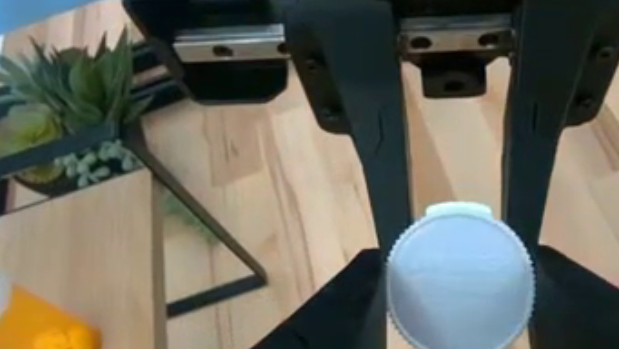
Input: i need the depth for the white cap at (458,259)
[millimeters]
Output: 99
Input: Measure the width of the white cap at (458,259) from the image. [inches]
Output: 1.0
